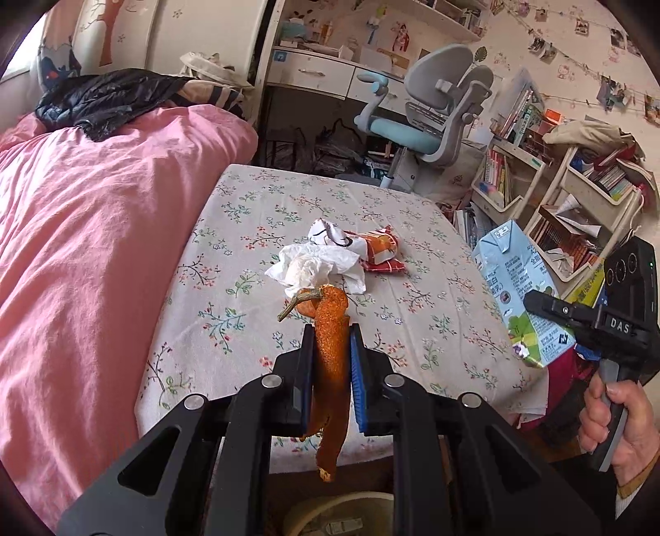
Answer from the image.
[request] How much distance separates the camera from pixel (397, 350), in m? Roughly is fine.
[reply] ~0.25 m
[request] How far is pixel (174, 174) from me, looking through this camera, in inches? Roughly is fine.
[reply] ~13 in
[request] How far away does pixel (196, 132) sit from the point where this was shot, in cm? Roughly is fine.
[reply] ~47 cm
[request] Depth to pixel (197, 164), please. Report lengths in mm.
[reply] ~385 mm
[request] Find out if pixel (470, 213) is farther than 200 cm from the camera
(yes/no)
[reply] No
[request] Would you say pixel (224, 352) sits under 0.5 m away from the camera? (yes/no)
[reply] Yes
